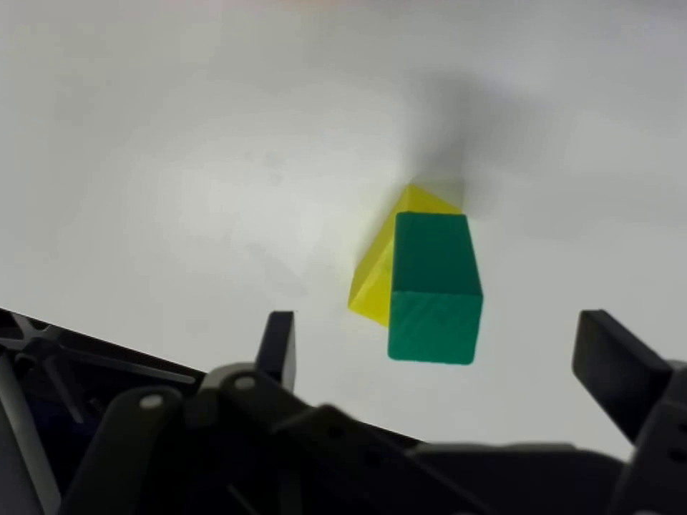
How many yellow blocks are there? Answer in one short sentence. There is one yellow block.
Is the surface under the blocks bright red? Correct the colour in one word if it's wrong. White
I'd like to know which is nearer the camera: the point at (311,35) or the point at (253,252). The point at (311,35), it seems.
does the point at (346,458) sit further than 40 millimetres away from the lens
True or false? true
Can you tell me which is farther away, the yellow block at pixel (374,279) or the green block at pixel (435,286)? The yellow block is the farther one.
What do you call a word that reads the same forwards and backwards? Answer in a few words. It's called a palindrome.
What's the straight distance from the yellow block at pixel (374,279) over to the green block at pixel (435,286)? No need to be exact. About 68 millimetres, straight-line.
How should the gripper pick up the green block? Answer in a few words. Grip it gently by opposite sides.
